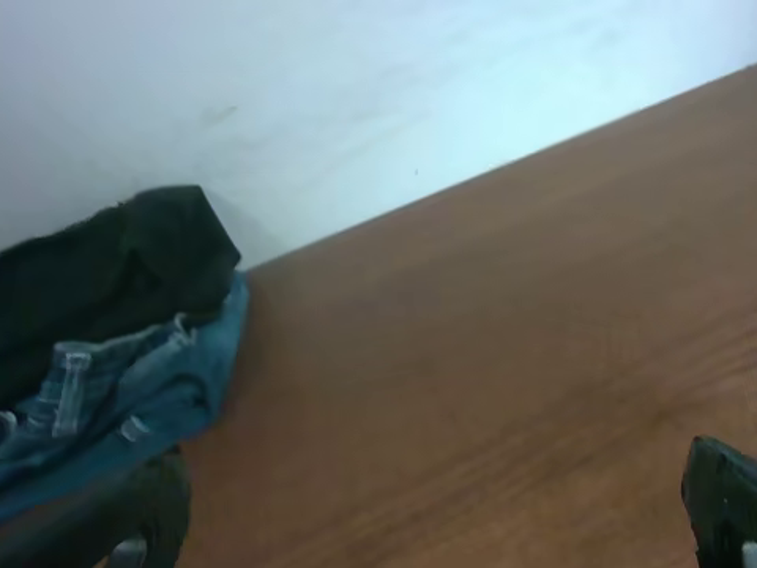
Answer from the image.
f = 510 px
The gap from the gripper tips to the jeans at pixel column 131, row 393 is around 0.373 m.
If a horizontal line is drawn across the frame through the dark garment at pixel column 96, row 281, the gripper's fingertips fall below it.
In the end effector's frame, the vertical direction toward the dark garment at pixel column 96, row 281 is down.
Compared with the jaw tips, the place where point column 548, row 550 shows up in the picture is lower.
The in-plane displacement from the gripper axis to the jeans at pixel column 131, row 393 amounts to 0.233 m left and 0.170 m down.
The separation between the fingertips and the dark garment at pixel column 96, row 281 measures 0.426 m.
